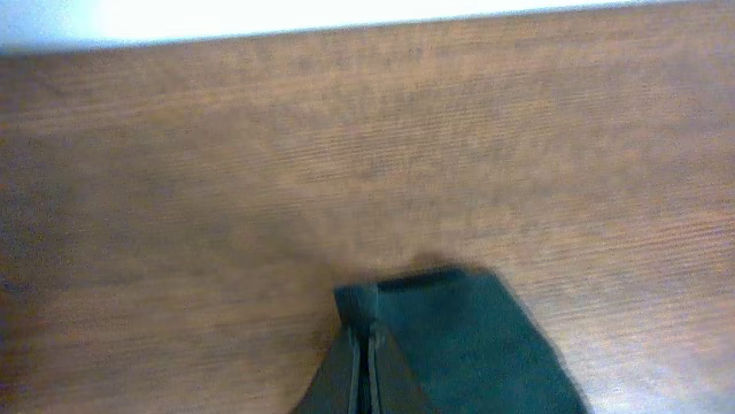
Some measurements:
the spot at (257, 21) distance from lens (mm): 132
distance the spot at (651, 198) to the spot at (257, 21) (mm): 155
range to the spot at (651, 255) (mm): 129
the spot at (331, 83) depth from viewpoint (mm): 132
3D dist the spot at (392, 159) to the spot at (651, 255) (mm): 97
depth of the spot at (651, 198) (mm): 134
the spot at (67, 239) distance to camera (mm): 114
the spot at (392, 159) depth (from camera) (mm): 128
